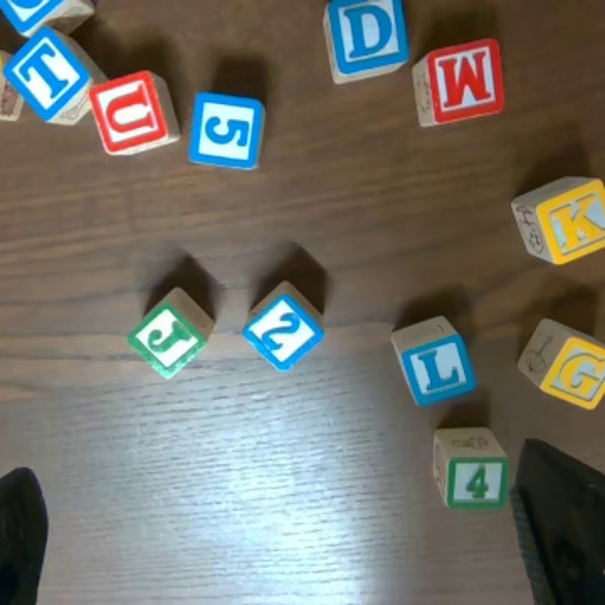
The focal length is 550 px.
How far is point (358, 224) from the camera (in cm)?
27.9
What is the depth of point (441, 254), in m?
0.28
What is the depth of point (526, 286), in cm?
28.2
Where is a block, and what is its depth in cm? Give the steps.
Location: (563, 215)
Opposite edges: (553, 183), (579, 256)
Span in pixels = √((579 − 553)² + (256 − 183)²) = 77 px
Actual span ≈ 3.5 cm
Distance = focal length × actual span / span in pixels = 550 × 3.5 / 77 = 25.0 cm
